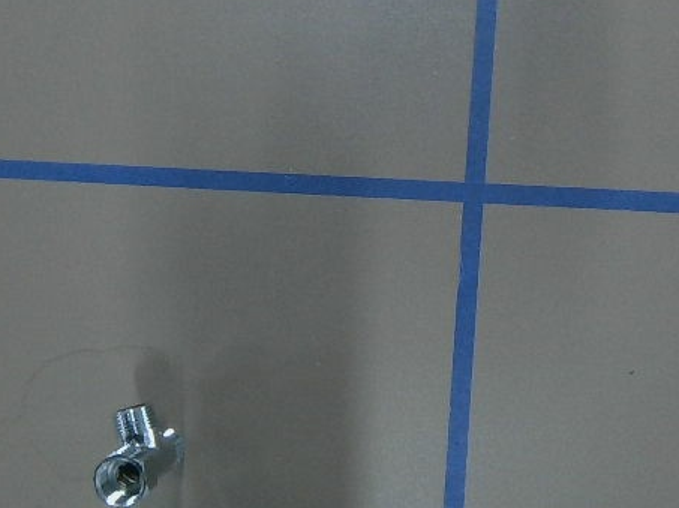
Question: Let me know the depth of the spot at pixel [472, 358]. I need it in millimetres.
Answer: 346 mm

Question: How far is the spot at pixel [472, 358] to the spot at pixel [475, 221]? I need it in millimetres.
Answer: 69 mm

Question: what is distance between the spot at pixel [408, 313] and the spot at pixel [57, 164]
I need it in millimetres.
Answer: 201 mm

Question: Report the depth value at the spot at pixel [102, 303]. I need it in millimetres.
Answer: 367 mm

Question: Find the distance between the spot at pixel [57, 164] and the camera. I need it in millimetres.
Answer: 368 mm

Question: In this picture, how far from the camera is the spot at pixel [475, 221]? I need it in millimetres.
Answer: 345 mm

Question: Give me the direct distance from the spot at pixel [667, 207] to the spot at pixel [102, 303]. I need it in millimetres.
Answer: 291 mm

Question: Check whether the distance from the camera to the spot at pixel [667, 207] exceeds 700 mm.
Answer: no

